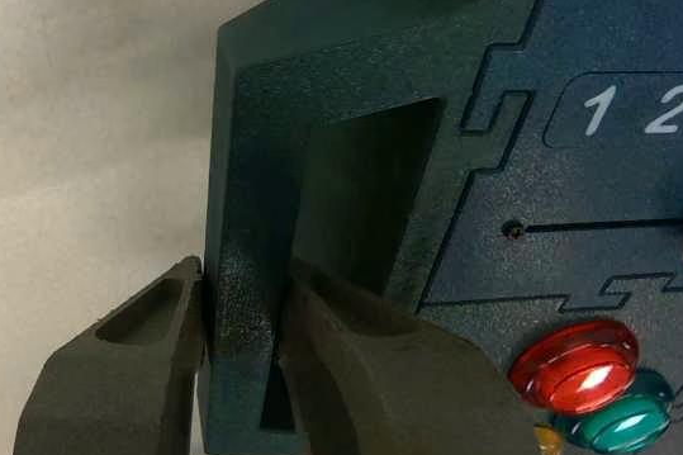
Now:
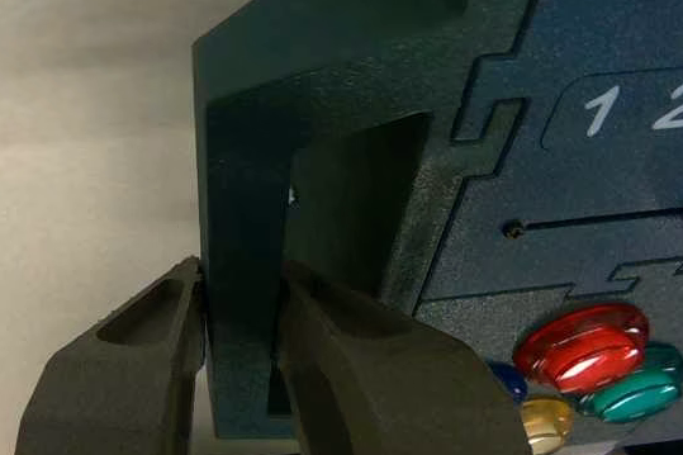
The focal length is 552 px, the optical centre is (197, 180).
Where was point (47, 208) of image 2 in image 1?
out of view
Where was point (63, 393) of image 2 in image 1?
on the gripper
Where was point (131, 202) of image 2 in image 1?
[51, 294]
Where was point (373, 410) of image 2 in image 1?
on the gripper
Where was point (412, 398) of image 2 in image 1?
on the gripper
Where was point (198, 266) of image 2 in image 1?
on the gripper
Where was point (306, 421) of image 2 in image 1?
on the gripper
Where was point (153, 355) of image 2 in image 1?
on the gripper
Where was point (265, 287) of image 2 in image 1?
on the gripper
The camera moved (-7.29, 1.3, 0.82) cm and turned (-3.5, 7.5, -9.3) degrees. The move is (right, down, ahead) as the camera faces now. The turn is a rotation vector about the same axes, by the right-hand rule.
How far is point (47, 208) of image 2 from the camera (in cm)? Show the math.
In image 1: out of view, so can't triangulate
Depth by eye ~ 21.7 cm
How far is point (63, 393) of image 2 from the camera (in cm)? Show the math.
In image 1: it moves with the camera, so can't triangulate
Depth by eye ~ 7.4 cm
